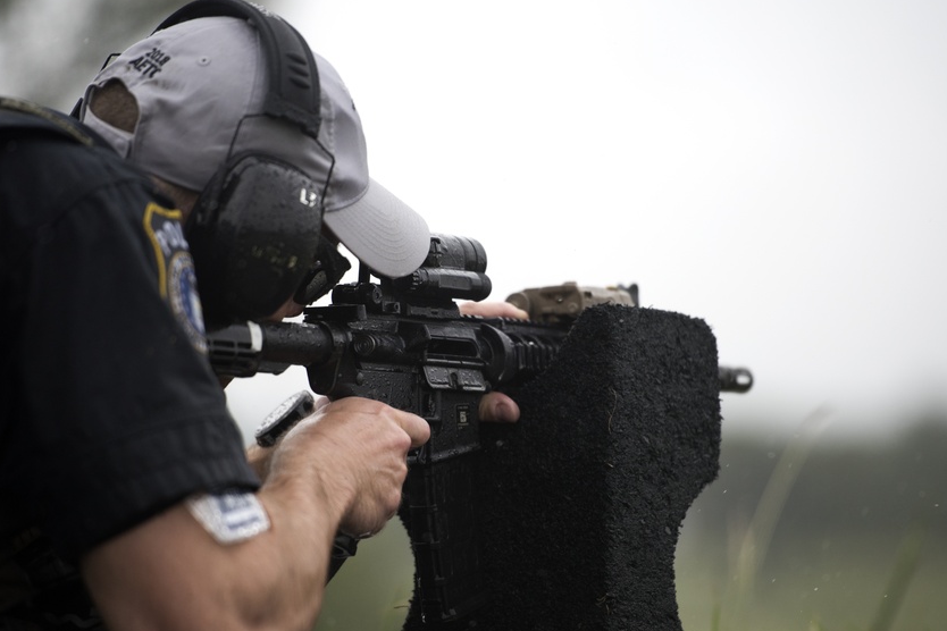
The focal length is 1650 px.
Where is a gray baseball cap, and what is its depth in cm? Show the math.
Pixel: (228, 98)
Endpoints: (116, 57), (429, 237)
Span in the image = √((429 - 116)² + (237 - 57)²) = 361 px
Real span ≈ 22.8 cm
Depth = focal length · real span / span in the image = 1650 · 22.8 / 361 = 104.2 cm
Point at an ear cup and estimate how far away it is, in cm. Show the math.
Pixel: (252, 238)
Endpoints: (223, 327), (279, 161)
Span in the image = √((279 - 223)² + (327 - 161)²) = 175 px
Real span ≈ 10.8 cm
Depth = focal length · real span / span in the image = 1650 · 10.8 / 175 = 101.8 cm
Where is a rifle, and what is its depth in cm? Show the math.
Pixel: (429, 385)
Endpoints: (388, 280), (484, 598)
Span in the image = √((484 - 388)² + (598 - 280)²) = 332 px
Real span ≈ 27.4 cm
Depth = focal length · real span / span in the image = 1650 · 27.4 / 332 = 136.2 cm
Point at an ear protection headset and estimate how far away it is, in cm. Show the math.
Pixel: (266, 186)
Endpoints: (259, 318), (270, 14)
Span in the image = √((270 - 259)² + (318 - 14)²) = 304 px
Real span ≈ 19.0 cm
Depth = focal length · real span / span in the image = 1650 · 19.0 / 304 = 103.1 cm
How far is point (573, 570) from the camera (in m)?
1.38
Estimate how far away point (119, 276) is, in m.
0.87
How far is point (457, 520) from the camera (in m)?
1.40
